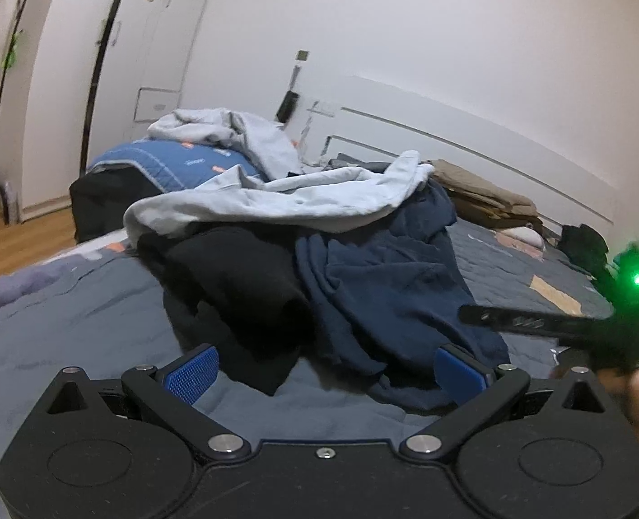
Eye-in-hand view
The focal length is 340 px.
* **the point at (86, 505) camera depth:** 34 mm
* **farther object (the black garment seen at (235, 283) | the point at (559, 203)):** the point at (559, 203)
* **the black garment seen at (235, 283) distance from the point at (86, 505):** 241 mm
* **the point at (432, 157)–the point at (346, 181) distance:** 1211 mm
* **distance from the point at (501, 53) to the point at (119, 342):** 1980 mm
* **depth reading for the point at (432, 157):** 1588 mm
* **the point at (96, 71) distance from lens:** 1195 mm
